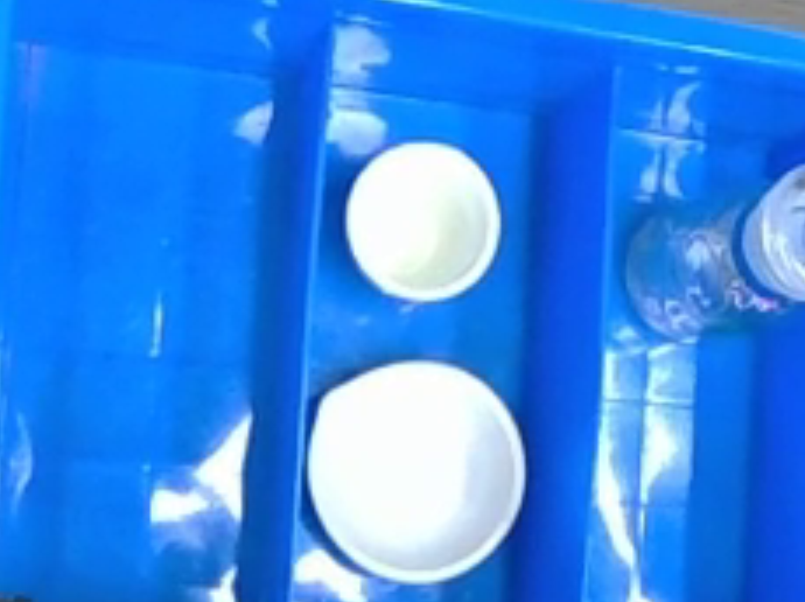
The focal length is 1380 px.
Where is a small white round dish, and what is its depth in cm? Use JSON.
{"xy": [414, 449], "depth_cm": 41.2}
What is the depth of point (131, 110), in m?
0.411
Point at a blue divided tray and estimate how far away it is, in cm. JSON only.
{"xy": [173, 92], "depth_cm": 41.4}
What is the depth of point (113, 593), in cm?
40.8
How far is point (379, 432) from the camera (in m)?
0.409
